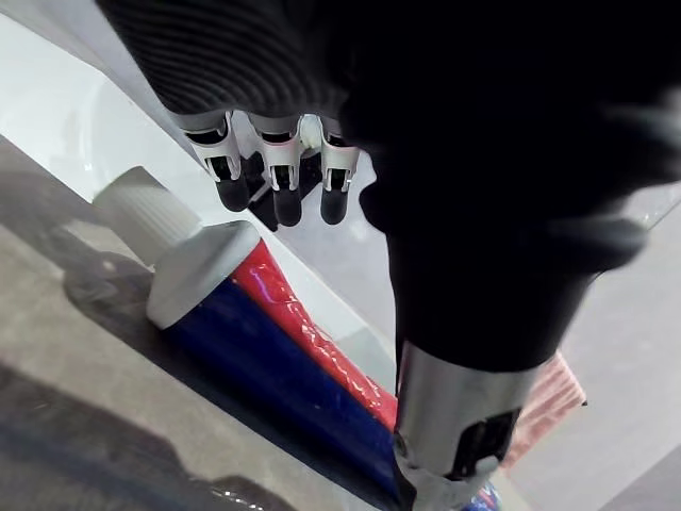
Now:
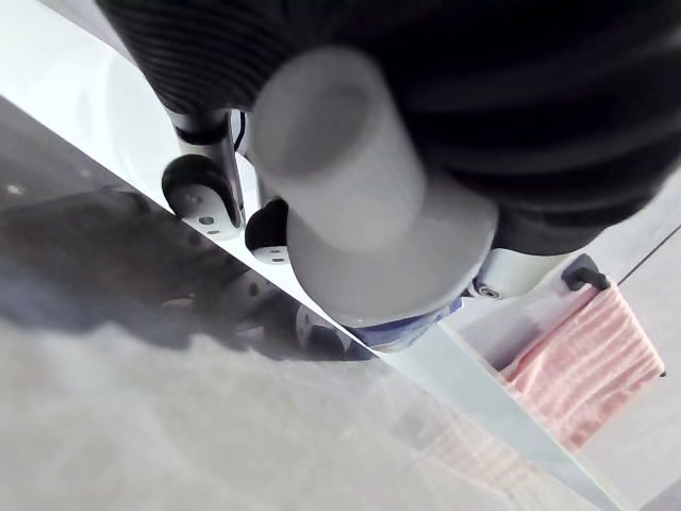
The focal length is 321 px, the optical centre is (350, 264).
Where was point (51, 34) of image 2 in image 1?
[38, 68]
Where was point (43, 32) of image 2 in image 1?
[30, 66]
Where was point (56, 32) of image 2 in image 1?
[43, 66]
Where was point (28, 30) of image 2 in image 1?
[17, 64]
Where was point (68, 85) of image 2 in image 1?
[50, 112]
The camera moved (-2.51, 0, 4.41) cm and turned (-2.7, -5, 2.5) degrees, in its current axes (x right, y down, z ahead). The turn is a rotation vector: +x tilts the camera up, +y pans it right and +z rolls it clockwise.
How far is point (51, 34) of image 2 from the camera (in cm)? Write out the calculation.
Same point in image 1: (38, 68)
Lens distortion: small
With the camera's turn undone = (38, 68) rotated by (2.7, 5, -2.5) degrees = (73, 76)
Parallax in y = 76 - 34 = 42 px
Pixels from centre = 76 - 264 = -188 px
Depth = (focal length * move down - pixels from centre * move ahead) / parallax = (321 * 0 - (-188) * 4.41) / 42 = (0 - (-829.08)) / 42 = 829.08 / 42 = 19.7 cm
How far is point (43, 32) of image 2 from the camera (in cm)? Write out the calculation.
Same point in image 1: (30, 66)
Lens distortion: too large to triangulate
Depth by eye ≈ 19.3 cm
